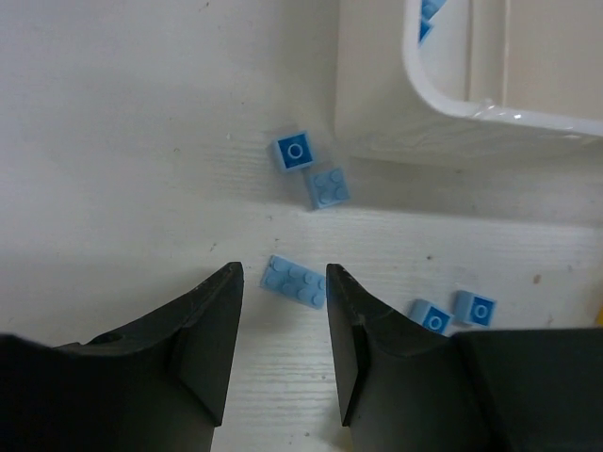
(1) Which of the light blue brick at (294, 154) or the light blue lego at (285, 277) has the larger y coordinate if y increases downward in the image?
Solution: The light blue lego
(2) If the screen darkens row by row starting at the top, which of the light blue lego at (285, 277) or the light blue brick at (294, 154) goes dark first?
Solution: The light blue brick
